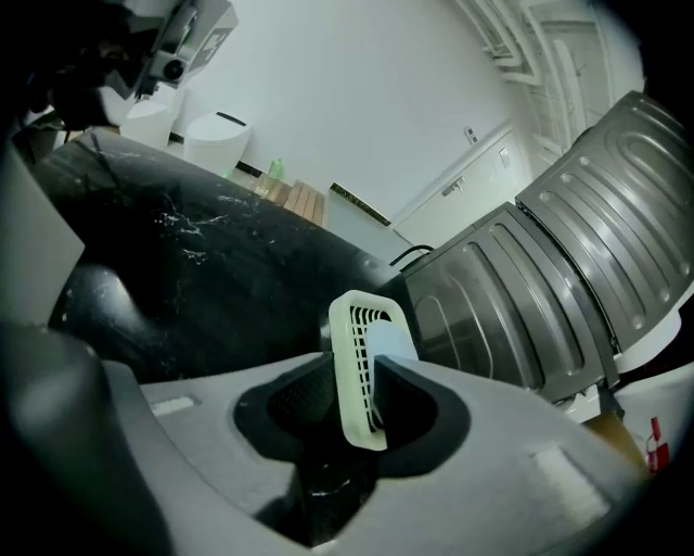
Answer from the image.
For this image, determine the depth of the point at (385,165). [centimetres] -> Roughly 163.5 cm
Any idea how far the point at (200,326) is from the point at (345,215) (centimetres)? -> Roughly 187.3 cm
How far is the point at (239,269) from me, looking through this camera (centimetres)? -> Roughly 10.8 cm
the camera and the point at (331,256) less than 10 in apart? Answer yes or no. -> Yes
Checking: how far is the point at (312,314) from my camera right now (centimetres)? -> Roughly 13.2 cm
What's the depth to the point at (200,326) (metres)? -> Roughly 0.074 m
